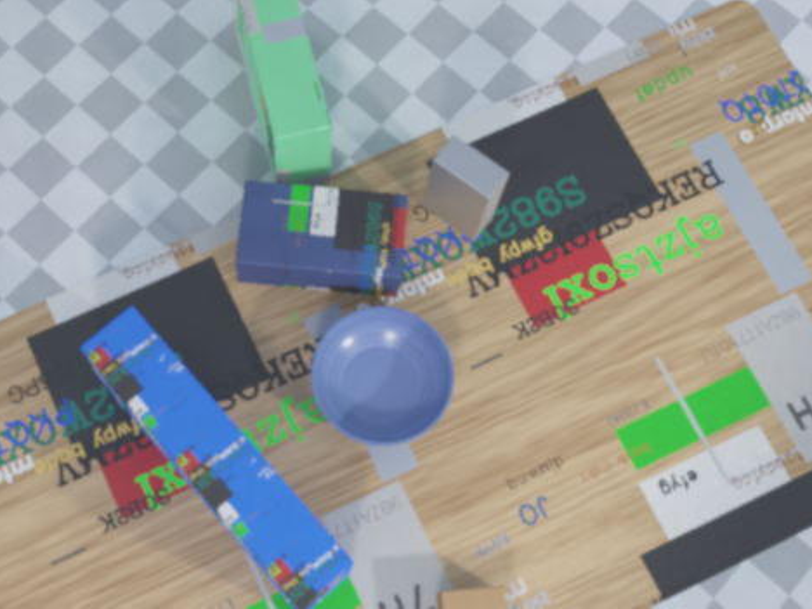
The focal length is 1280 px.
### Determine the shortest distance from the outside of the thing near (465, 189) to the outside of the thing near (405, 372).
68 mm

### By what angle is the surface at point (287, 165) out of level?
90 degrees

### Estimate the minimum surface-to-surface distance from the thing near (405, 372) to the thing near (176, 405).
47 mm

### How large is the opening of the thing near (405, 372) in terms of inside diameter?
81 mm

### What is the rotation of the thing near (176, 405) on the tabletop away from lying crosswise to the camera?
48 degrees

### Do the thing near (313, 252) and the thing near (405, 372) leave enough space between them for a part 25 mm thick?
No

